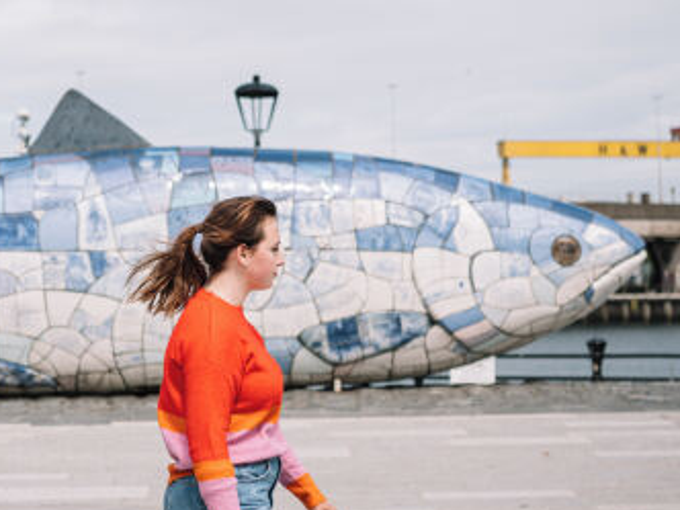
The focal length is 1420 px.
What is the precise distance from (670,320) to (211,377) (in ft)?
218

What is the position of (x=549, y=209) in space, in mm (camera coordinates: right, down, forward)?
(2559, -563, 17950)

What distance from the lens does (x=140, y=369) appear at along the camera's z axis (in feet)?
54.4

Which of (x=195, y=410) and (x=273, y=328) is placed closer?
(x=195, y=410)

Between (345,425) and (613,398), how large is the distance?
13.8 ft

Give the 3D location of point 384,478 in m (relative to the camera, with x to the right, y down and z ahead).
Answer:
(0.32, 1.67, 10.88)

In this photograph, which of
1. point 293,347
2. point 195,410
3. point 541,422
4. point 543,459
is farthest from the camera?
point 293,347

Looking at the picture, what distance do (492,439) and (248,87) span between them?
7.13 meters

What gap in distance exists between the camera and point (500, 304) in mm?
17234

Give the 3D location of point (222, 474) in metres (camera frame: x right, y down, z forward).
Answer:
(-0.34, 0.63, 4.11)

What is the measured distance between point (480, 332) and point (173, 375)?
13.1 m

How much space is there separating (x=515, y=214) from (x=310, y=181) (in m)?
2.58

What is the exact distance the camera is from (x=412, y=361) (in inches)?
677

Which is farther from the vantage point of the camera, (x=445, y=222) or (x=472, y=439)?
(x=445, y=222)

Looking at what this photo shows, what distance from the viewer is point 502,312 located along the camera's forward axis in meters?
17.2

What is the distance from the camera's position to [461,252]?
17.2 meters

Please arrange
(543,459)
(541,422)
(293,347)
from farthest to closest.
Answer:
(293,347) → (541,422) → (543,459)

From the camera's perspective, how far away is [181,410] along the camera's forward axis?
14.1ft

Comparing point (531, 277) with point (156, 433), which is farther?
point (531, 277)

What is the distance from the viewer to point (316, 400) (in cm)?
1656

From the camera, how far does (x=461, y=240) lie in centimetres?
1722

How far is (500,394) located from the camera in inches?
686

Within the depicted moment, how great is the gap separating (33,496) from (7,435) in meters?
3.46
